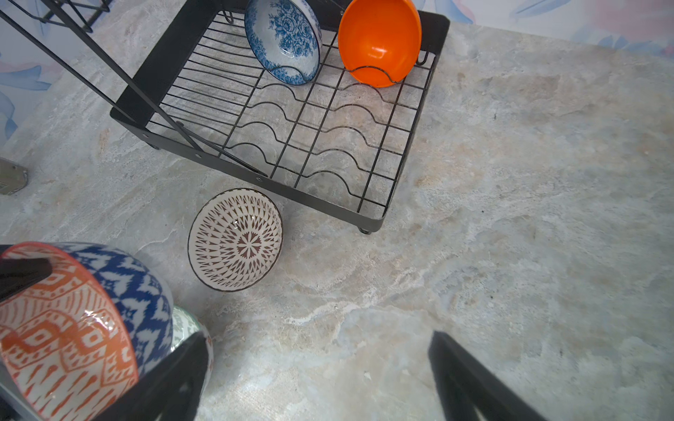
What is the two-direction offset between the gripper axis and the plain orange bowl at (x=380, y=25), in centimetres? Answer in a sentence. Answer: To line the gripper up with the plain orange bowl at (x=380, y=25) in its own frame, it should move 8.5 cm right and 15.3 cm up.
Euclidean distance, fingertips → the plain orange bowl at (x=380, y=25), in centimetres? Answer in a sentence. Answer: The distance separating the plain orange bowl at (x=380, y=25) from the fingertips is 36.3 cm.
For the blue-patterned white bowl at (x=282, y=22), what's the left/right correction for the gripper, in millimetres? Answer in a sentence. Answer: The sideways correction needed to align the end effector with the blue-patterned white bowl at (x=282, y=22) is 51 mm left.
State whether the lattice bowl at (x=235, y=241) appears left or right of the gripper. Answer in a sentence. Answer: Relative to my fingers, the lattice bowl at (x=235, y=241) is on my left.
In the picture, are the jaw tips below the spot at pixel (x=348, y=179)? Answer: Yes.
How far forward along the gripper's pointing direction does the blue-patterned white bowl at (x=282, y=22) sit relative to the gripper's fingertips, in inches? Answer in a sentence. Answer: Projected onto the approach axis, the distance from the fingertips to the blue-patterned white bowl at (x=282, y=22) comes to 14.6 in.
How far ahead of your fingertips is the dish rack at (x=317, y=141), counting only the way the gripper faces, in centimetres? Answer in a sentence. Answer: Depth-wise, along the approach, the dish rack at (x=317, y=141) lies in front of the fingers by 29.8 cm.
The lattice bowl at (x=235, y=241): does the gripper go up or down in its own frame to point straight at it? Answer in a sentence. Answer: To aim directly at the lattice bowl at (x=235, y=241), the end effector must shift, in its own frame, down.
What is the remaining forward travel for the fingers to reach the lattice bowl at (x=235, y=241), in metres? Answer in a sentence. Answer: Ignoring sideways offset, the lattice bowl at (x=235, y=241) is ahead of the fingertips along the gripper's axis by 0.204 m.
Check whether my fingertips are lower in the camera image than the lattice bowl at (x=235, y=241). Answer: Yes.
